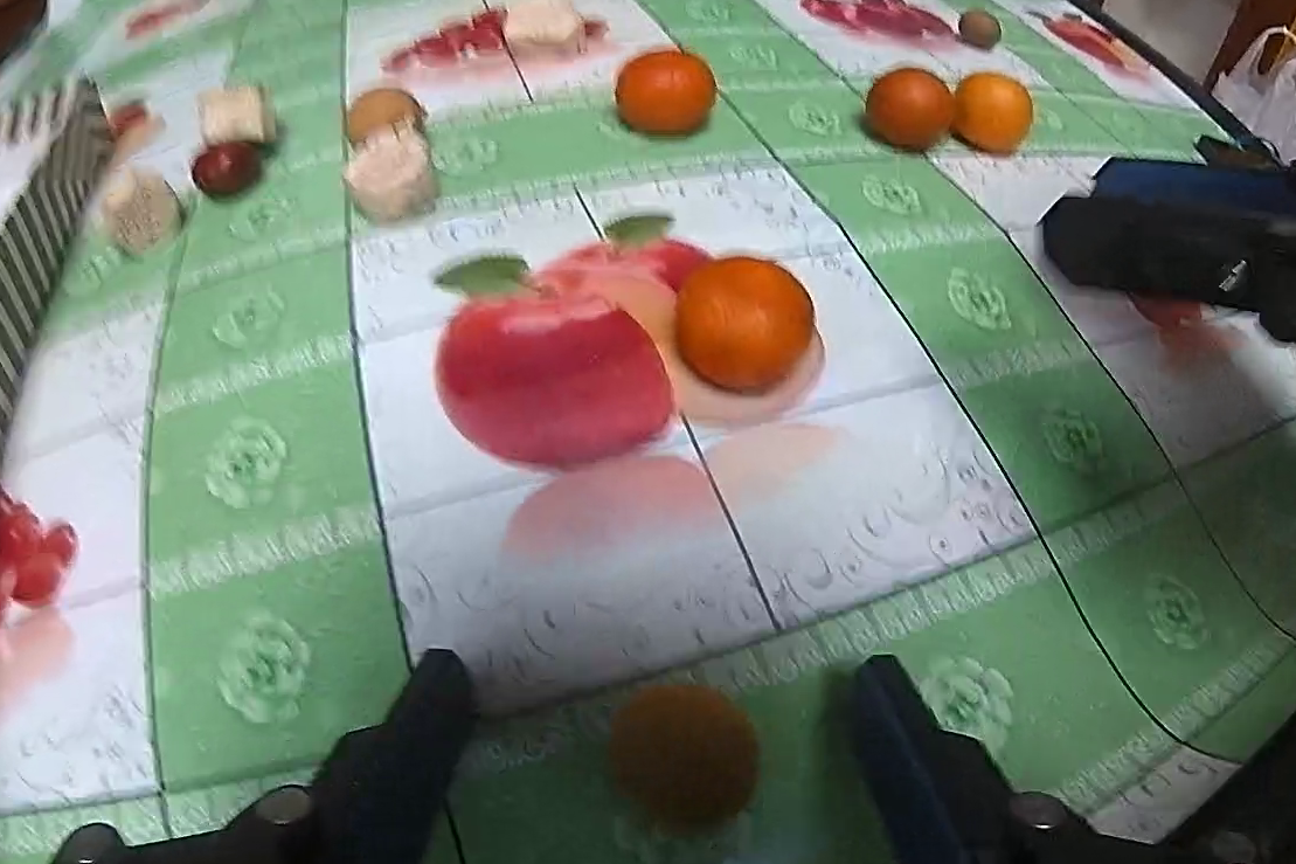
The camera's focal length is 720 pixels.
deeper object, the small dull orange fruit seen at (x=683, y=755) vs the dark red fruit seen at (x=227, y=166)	the dark red fruit
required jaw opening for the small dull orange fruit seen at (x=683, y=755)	0.024 metres
